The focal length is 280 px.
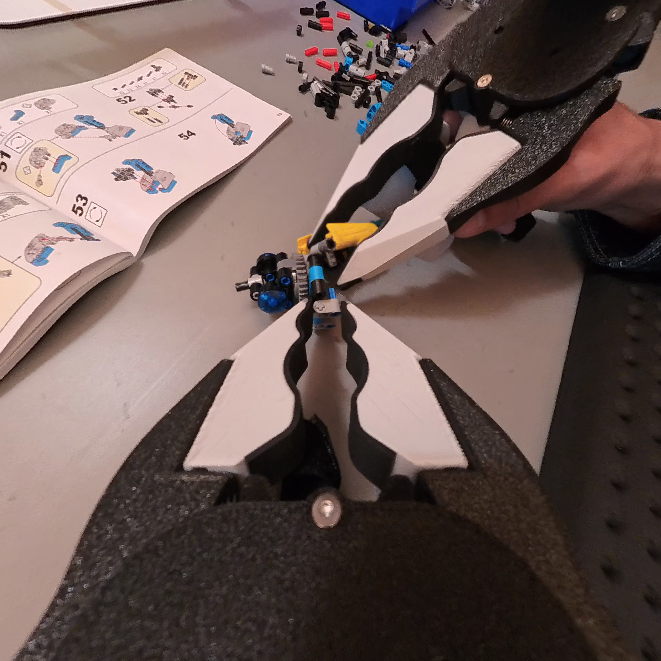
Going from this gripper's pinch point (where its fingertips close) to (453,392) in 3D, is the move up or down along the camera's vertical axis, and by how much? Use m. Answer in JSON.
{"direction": "down", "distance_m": 0.033}

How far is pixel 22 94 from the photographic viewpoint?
198 mm

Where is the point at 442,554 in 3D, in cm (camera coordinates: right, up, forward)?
(1.9, -3.7, 4.6)

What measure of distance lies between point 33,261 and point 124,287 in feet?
0.122

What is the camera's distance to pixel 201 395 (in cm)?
8.1

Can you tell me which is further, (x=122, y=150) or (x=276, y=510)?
(x=122, y=150)

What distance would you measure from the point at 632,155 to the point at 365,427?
0.216 metres

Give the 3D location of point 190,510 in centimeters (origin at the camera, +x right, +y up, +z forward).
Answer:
(-2.8, -3.6, 5.5)

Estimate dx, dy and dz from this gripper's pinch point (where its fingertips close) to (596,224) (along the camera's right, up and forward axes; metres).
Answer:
(0.232, 0.078, 0.090)

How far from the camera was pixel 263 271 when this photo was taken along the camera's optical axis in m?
0.159

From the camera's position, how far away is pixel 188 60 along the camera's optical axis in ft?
0.803

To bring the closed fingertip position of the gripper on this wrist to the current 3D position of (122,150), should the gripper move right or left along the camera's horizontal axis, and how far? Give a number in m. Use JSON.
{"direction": "left", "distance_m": 0.137}

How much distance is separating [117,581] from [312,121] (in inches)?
12.13

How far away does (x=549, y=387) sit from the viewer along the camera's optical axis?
193 mm

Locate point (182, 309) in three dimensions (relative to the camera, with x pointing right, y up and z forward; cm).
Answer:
(-8.7, 1.2, 16.3)

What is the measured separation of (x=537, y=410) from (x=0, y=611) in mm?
281

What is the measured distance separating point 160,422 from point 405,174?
0.194 meters

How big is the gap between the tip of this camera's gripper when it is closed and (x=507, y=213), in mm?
115

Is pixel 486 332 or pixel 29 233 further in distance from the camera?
pixel 486 332

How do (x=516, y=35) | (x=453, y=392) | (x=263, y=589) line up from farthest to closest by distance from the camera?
(x=516, y=35) → (x=453, y=392) → (x=263, y=589)

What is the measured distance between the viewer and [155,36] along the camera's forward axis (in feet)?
0.821

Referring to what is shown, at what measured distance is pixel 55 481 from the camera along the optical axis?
0.123 metres

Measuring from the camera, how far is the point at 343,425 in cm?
15.7

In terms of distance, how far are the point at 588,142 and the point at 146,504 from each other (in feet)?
0.773

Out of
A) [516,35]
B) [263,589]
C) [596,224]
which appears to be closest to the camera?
[263,589]

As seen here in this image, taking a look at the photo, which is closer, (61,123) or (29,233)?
(29,233)

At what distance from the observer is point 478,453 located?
65 millimetres
